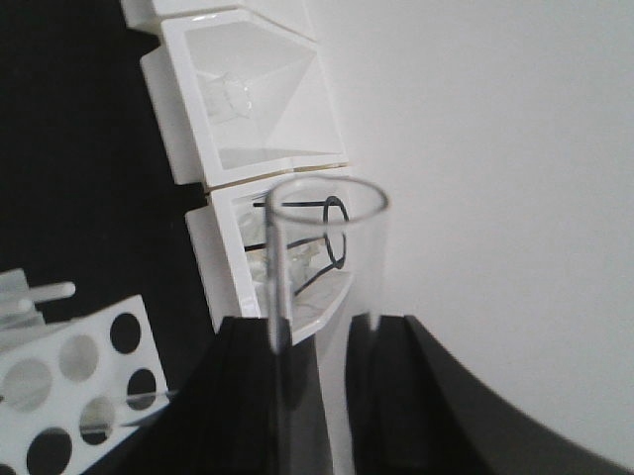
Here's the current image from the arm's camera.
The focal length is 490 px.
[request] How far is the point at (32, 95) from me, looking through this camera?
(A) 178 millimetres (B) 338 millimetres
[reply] (B) 338 millimetres
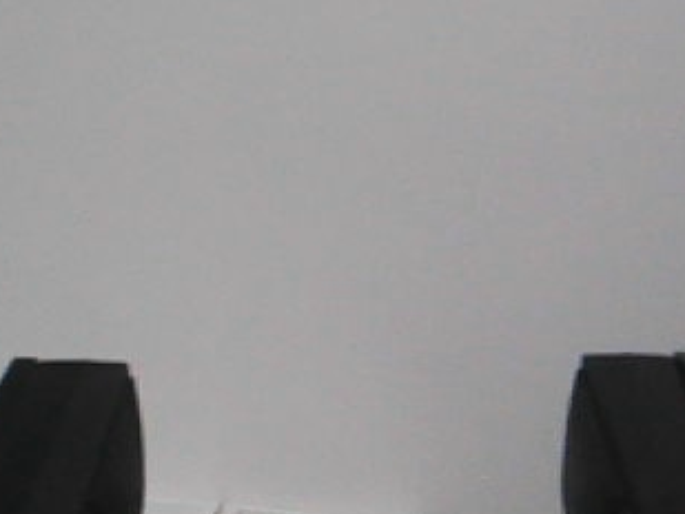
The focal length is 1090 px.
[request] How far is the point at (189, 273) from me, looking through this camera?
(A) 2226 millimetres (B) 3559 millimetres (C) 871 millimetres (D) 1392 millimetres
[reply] (C) 871 millimetres
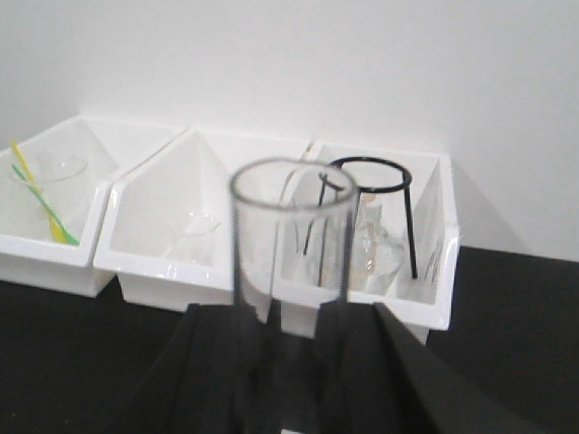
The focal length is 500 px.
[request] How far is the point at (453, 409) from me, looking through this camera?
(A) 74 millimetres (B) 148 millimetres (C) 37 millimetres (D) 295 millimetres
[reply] (A) 74 millimetres
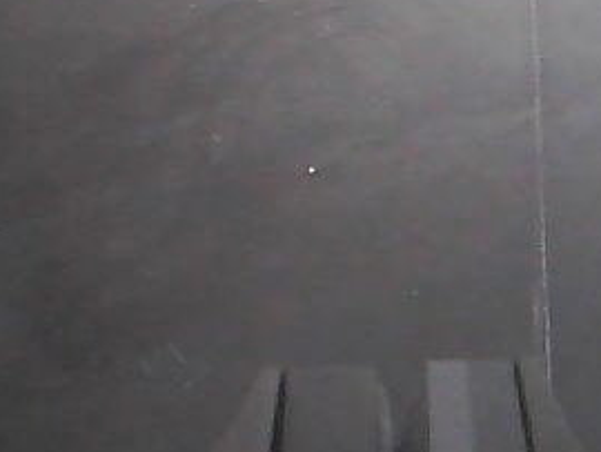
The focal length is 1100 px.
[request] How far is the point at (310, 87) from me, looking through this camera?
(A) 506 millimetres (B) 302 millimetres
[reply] (A) 506 millimetres
